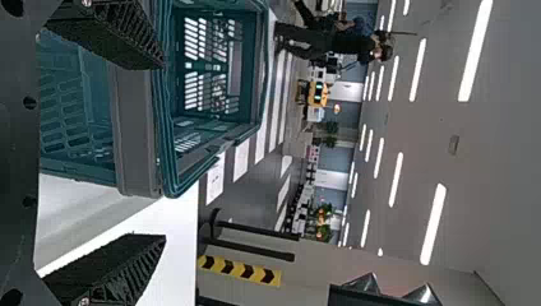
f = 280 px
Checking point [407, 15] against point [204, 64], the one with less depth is point [204, 64].
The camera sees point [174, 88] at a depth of 1.6ft.
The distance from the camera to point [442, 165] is 13.0ft.
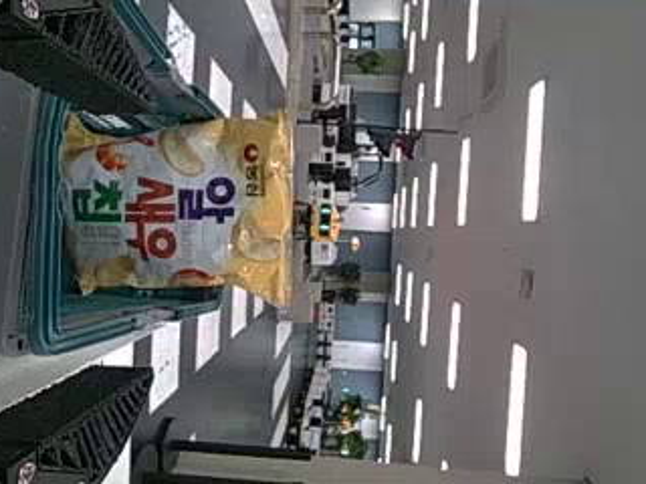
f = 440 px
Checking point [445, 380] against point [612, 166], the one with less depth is point [612, 166].
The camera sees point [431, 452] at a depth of 23.9ft.
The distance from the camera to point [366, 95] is 42.8ft.
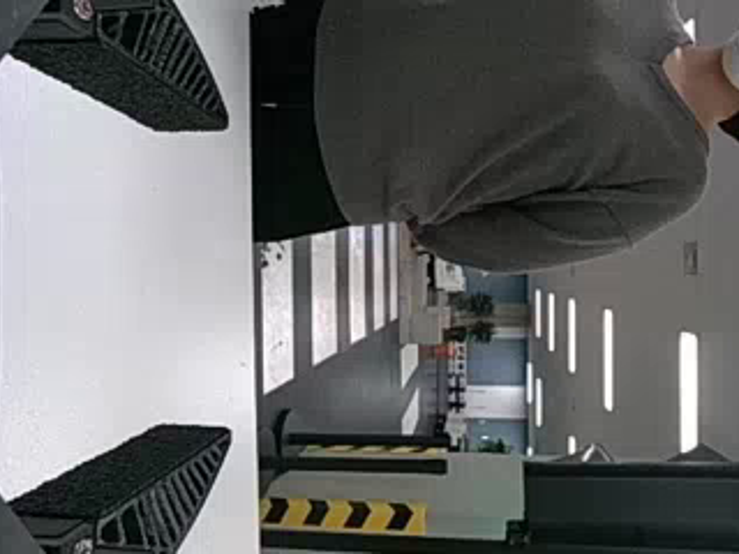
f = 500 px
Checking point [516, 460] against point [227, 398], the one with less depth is point [227, 398].
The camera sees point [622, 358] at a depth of 18.0ft.
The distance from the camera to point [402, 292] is 21.9ft.
